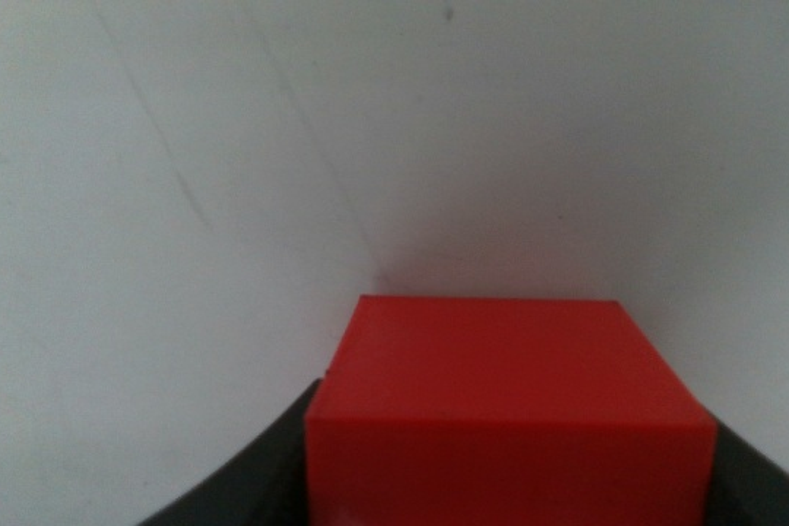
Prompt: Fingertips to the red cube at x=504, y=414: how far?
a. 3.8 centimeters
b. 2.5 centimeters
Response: a. 3.8 centimeters

